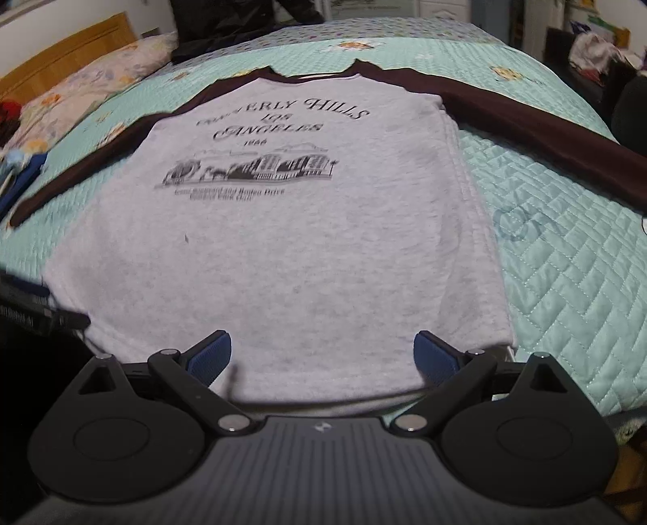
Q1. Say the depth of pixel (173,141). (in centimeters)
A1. roughly 35.0cm

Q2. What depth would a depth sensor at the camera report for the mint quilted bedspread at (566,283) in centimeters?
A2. roughly 14.6cm

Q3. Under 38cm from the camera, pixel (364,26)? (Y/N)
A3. N

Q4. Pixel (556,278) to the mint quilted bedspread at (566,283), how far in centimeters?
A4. roughly 0.9cm

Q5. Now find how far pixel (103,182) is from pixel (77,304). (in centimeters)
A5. roughly 25.2cm

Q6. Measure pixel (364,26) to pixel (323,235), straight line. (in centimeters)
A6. roughly 117.3cm

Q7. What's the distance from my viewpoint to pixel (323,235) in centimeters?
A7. roughly 20.3cm

